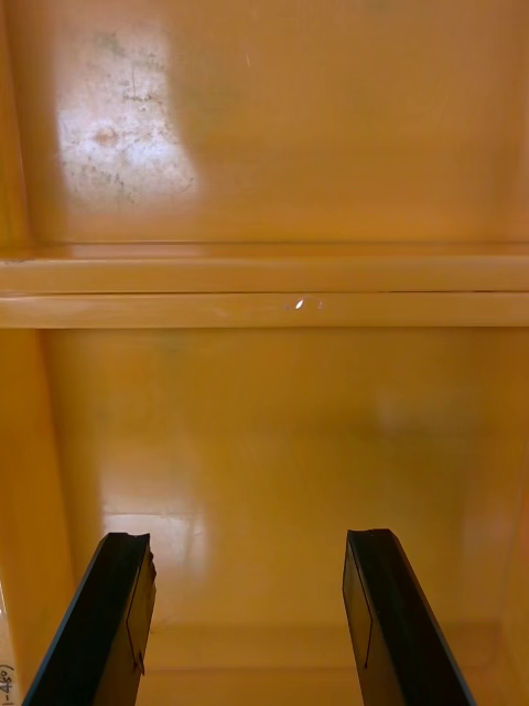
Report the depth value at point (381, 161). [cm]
Somewhere near 23.3 centimeters.
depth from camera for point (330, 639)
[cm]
The depth is 31.0 centimeters.
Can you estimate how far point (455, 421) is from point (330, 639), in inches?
About 7.3 inches apart.
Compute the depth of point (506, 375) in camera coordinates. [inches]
10.3 inches, roughly.
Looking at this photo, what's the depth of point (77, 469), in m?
It's about 0.279 meters away.
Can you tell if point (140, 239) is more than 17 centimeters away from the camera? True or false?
True
